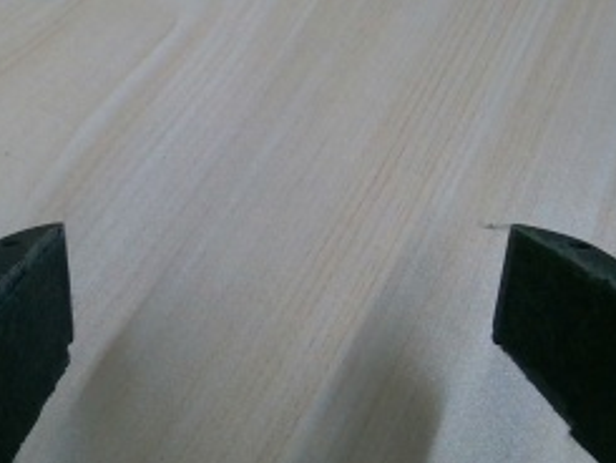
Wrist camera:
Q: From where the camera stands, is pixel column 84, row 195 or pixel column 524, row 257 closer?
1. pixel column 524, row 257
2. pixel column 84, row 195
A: 1
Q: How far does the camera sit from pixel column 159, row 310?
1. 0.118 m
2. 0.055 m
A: 1
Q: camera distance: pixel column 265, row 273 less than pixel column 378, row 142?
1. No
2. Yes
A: 2
